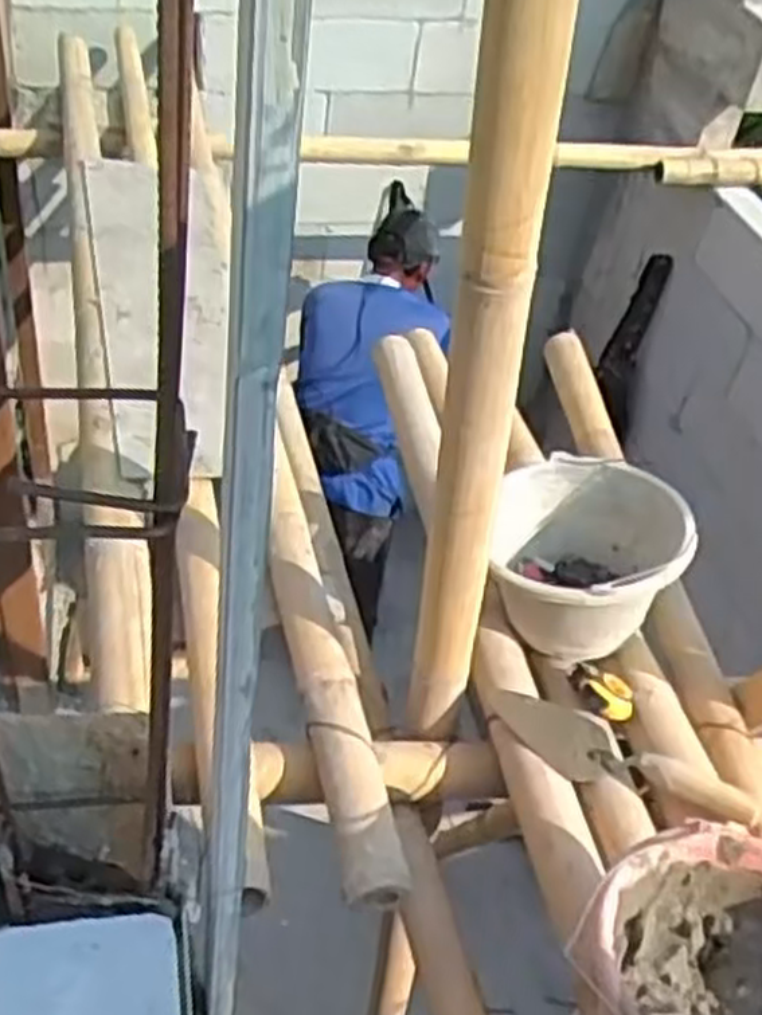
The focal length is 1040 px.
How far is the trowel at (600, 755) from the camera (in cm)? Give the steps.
Endpoints: (493, 691), (754, 825)
True size ≈ 31.8 cm
Apparent size = √((754 - 493)² + (825 - 691)²) = 293 px
Depth = focal length · true size / apparent size = 1040 · 31.8 / 293 = 112.9 cm
